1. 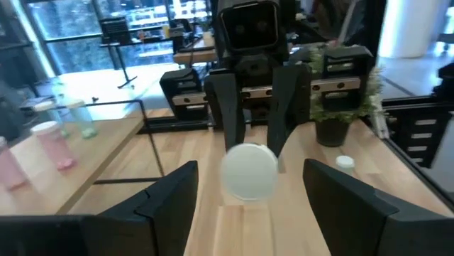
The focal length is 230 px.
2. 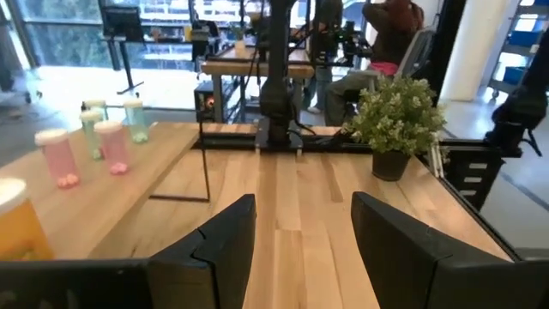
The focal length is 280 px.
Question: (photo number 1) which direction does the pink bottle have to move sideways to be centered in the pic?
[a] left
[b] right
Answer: b

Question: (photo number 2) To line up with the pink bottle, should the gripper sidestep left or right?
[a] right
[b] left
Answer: b

